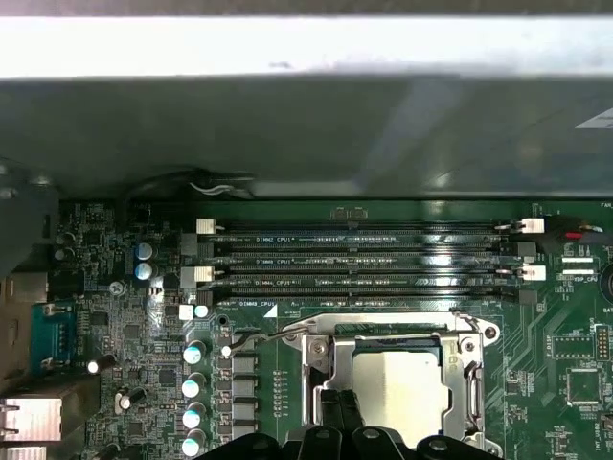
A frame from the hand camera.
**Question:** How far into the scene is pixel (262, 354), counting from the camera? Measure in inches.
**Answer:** It's about 7.0 inches away.

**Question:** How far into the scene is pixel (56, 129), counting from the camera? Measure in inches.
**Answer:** It's about 3.5 inches away.

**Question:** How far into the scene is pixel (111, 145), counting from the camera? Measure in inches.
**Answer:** It's about 3.9 inches away.

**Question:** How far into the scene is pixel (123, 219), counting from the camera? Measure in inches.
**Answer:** It's about 6.1 inches away.

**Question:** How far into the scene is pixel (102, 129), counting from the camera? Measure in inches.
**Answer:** It's about 3.5 inches away.

